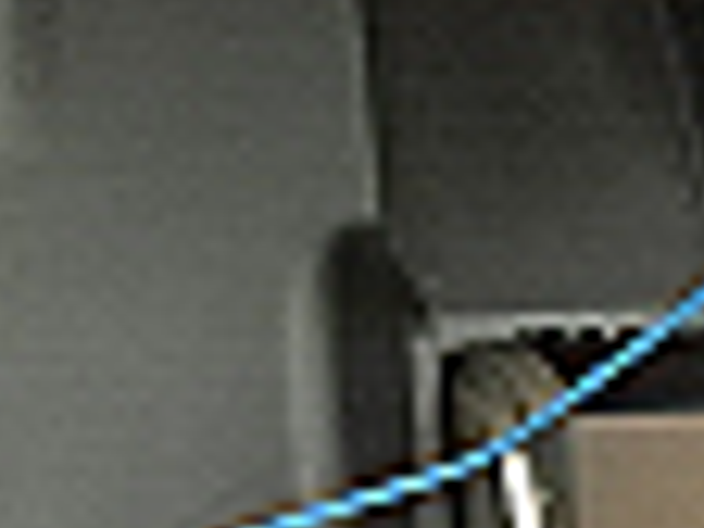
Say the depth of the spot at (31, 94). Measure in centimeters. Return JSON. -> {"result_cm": 44.5}
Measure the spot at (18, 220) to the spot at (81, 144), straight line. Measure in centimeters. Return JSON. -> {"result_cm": 3.6}
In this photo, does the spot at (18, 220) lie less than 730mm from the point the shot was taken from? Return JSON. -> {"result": true}
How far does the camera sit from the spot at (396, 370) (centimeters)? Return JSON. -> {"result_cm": 42.7}
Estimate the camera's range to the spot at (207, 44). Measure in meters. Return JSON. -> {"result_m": 0.466}
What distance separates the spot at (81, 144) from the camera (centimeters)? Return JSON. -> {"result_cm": 44.5}
